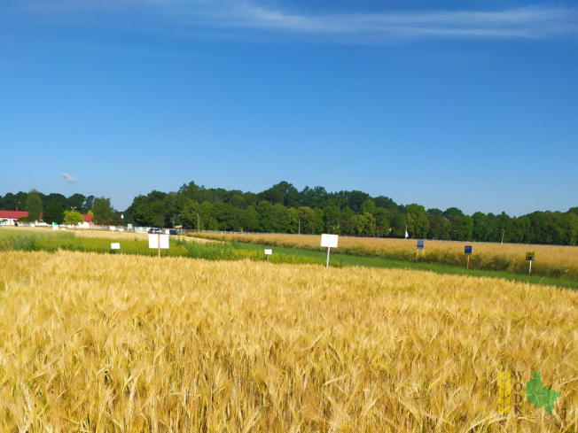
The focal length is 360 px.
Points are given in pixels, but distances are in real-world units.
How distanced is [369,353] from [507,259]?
30562 millimetres

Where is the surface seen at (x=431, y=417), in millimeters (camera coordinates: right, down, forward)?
(614, 869, 1549)

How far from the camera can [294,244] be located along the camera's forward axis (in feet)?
186

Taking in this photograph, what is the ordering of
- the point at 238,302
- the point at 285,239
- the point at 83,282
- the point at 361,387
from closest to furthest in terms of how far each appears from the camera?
the point at 361,387
the point at 238,302
the point at 83,282
the point at 285,239

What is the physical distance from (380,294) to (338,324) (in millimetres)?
3037

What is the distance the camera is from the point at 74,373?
2074 millimetres

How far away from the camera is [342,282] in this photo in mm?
7340

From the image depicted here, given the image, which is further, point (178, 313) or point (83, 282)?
point (83, 282)

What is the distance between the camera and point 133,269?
318 inches

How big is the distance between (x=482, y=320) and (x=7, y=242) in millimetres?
29492

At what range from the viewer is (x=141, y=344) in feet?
8.15

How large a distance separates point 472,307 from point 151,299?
152 inches

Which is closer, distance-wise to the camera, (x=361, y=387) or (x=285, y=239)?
(x=361, y=387)

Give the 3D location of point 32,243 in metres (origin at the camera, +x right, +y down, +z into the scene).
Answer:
(-18.64, 1.93, 26.06)

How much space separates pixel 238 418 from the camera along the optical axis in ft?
5.32

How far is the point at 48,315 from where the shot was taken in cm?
340

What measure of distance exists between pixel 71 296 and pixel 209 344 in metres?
2.67

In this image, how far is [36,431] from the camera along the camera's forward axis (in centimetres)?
152

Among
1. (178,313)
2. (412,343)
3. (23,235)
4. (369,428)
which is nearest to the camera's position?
(369,428)

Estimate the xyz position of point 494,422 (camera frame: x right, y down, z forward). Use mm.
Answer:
(928, 934, 1622)

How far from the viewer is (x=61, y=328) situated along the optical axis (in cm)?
293

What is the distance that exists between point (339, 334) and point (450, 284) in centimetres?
594
